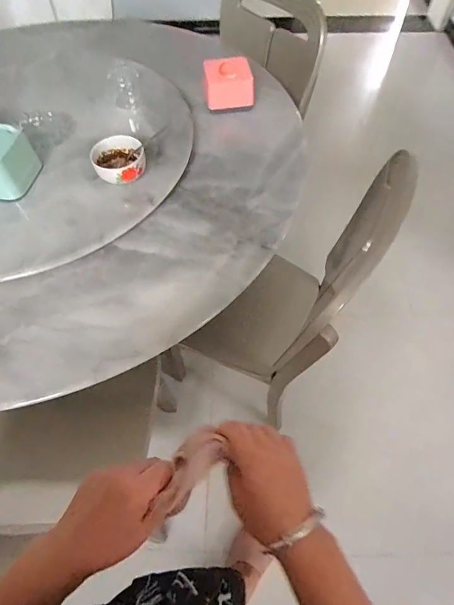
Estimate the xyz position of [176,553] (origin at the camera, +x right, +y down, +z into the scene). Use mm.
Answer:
(-151, 756, 1083)

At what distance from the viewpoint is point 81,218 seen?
679 mm

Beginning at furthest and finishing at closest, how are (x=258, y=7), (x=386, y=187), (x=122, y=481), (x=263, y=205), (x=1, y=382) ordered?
(x=258, y=7) > (x=263, y=205) > (x=386, y=187) > (x=1, y=382) > (x=122, y=481)

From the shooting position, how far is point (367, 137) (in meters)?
2.18

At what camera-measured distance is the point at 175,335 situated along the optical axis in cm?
60.7

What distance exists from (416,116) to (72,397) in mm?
2321

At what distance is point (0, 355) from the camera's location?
58.9 cm

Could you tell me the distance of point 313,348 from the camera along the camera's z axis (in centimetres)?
61.4

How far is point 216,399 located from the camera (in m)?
1.35

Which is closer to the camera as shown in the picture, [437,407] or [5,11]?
[5,11]

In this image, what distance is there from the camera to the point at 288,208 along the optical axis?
740 millimetres

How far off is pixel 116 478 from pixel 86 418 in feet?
2.04

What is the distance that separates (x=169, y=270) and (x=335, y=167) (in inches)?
65.82

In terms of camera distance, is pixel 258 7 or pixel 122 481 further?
pixel 258 7

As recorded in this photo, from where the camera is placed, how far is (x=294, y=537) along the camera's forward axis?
11.35 inches

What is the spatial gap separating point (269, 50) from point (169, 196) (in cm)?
73.3

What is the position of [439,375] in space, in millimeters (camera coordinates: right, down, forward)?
(1179, 403, 1994)

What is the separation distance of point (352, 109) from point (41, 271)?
2.38 metres

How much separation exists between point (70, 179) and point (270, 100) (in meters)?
0.54

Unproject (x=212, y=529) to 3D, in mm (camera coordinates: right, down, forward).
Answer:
(-46, 701, 1111)

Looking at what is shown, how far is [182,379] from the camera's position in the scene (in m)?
1.31

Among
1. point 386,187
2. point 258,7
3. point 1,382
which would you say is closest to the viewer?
point 1,382
